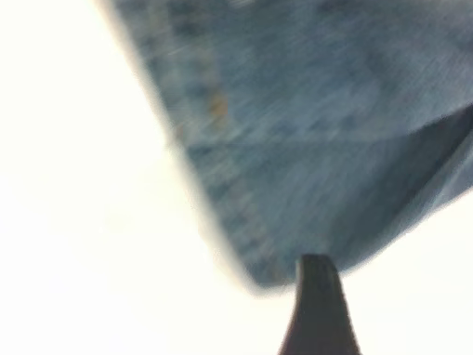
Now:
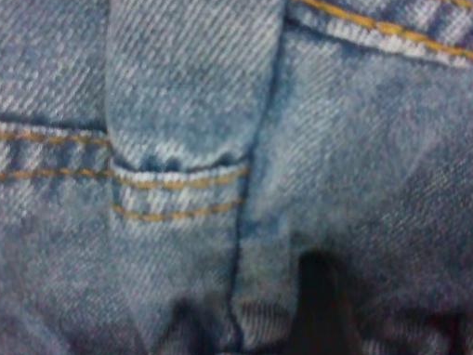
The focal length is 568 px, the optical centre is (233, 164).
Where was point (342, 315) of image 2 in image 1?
on the gripper
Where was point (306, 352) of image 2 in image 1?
on the gripper
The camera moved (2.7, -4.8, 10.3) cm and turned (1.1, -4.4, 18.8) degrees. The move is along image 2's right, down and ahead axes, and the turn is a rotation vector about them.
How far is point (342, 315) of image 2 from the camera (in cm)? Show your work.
Same point in image 1: it moves with the camera, so can't triangulate
Depth by eye: about 9.8 cm
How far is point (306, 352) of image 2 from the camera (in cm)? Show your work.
Same point in image 1: it moves with the camera, so can't triangulate
Depth by eye: about 8.8 cm
